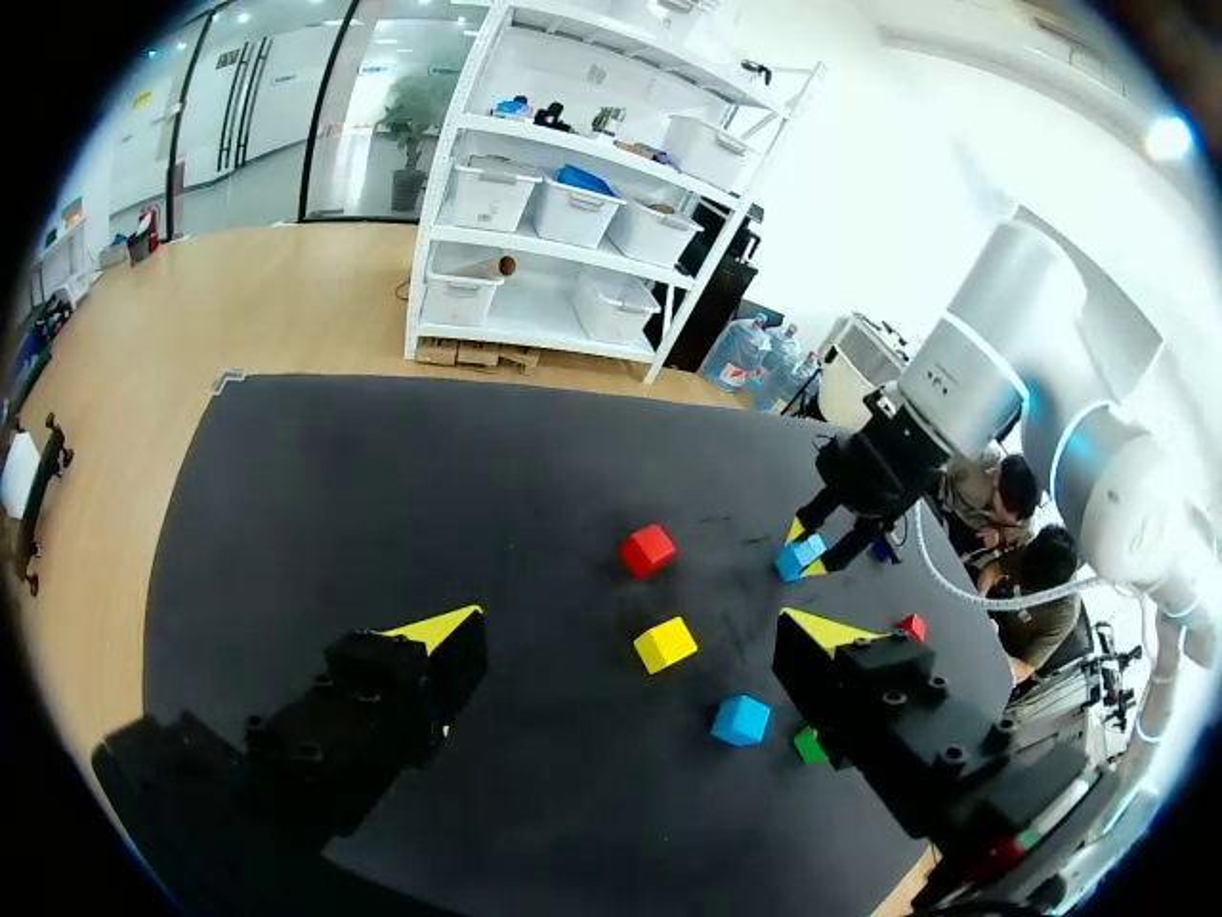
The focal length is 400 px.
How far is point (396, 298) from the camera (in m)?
1.631
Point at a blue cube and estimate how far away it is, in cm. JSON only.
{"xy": [739, 725], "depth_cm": 24.0}
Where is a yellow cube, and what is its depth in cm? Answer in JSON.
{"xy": [663, 644], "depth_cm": 26.6}
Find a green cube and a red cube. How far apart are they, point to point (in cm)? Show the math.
Green cube: pixel (808, 746), depth ≈ 25.5 cm
Red cube: pixel (646, 553), depth ≈ 31.5 cm
Offset in the image plane ≈ 21.8 cm
Depth offset = 31.5 − 25.5 = 6.0 cm
Total distance = √(offset in the image plane² + depth offset²) = √(21.8² + 6.0²) = 22.6 cm
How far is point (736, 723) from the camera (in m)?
0.240
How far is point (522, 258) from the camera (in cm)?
171.1
